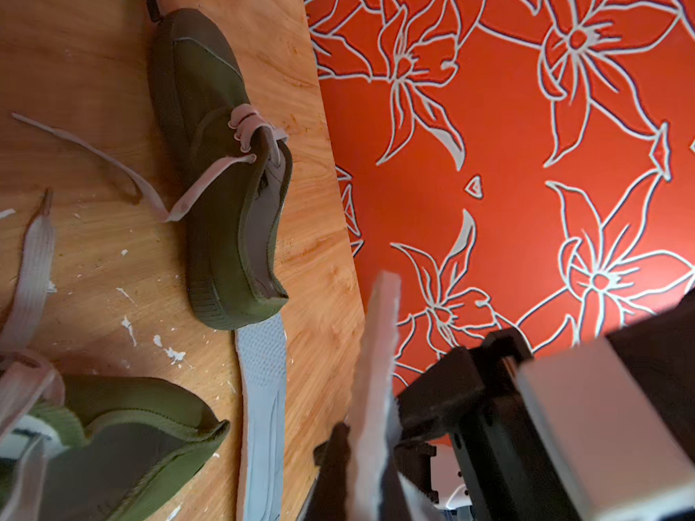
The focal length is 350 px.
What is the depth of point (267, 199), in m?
0.300
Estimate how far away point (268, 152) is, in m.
0.260
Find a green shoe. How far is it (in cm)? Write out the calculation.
Location: (237, 295)
Edges: (200, 12), (258, 321)
Apparent size = √((258 − 200)² + (321 − 12)²) = 314 px
Real size ≈ 25.6 cm
Distance from the camera = focal length × real size ÷ apparent size = 350 × 25.6 ÷ 314 = 28.5 cm
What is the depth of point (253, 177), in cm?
25.9
